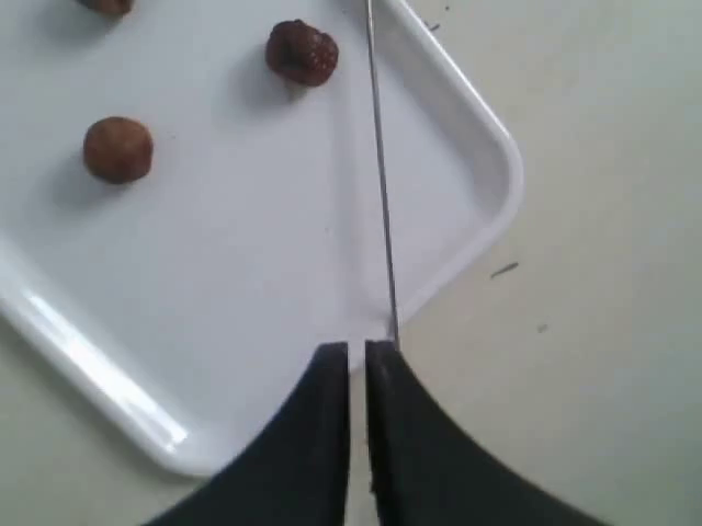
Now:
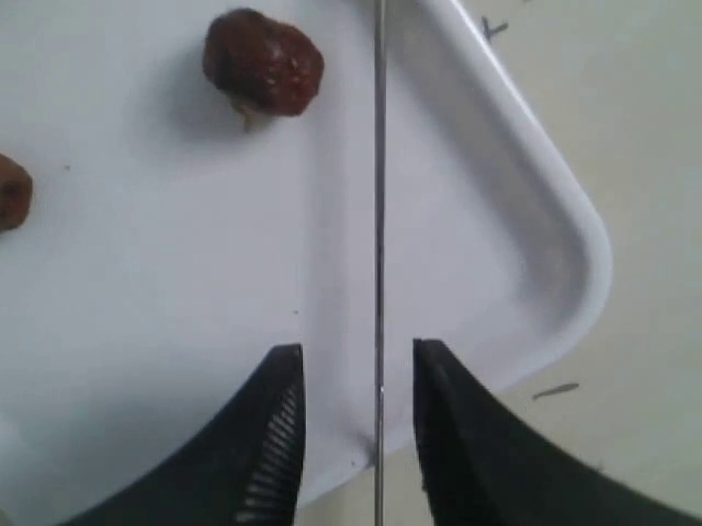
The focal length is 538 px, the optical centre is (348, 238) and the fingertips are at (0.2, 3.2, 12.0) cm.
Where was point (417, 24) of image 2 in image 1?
[392, 28]
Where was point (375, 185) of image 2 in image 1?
[372, 130]
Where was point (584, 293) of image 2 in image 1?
[507, 188]
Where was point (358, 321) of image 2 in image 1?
[372, 231]
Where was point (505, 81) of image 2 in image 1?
[446, 57]
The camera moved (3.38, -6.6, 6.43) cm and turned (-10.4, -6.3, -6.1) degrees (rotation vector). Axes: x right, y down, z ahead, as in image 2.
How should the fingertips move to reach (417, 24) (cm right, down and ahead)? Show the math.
Match in image 1: (392, 28)
Lens distortion: small
With the camera's turn undone = (392, 28) rotated by (10.4, 6.3, 6.1) degrees = (490, -90)
Disparity in y = -90 - 24 = -114 px
Pixels from centre = -90 - 238 = -328 px
Depth = (focal length · move down - pixels from centre · move ahead) / disparity = (538 · (-6.6) - (-328) · 6.43) / (-114) = (-3550.8 - (-2109.04)) / (-114) = -1441.76 / (-114) = 12.6 cm
Right of the camera = (x - centre x) · depth / focal length = (417 - 348) · 12.6 / 538 = 1.6 cm
Down from the camera = (y - centre y) · depth / focal length = (24 - 238) · 12.6 / 538 = -5.0 cm
From the fingertips = (right, down, depth) - fingertips = (1.6, -5.0, 12.6) - (0.2, 3.2, 12.0) = (1.4, -8.2, 0.6) cm
Would the fingertips close on that exact spot? no
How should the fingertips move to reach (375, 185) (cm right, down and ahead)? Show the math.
Match in image 1: (372, 130)
Lens distortion: small
With the camera's turn undone = (372, 130) rotated by (10.4, 6.3, 6.1) degrees = (453, 28)
Disparity in y = 28 - 185 = -157 px
Pixels from centre = 28 - 238 = -210 px
Depth = (focal length · move down - pixels from centre · move ahead) / disparity = (538 · (-6.6) - (-210) · 6.43) / (-157) = (-3550.8 - (-1350.3)) / (-157) = -2200.5 / (-157) = 14.0 cm
Right of the camera = (x - centre x) · depth / focal length = (375 - 348) · 14.0 / 538 = 0.7 cm
Down from the camera = (y - centre y) · depth / focal length = (185 - 238) · 14.0 / 538 = -1.4 cm
From the fingertips = (right, down, depth) - fingertips = (0.7, -1.4, 14.0) - (0.2, 3.2, 12.0) = (0.5, -4.6, 2.0) cm
Would the fingertips close on that exact spot? no
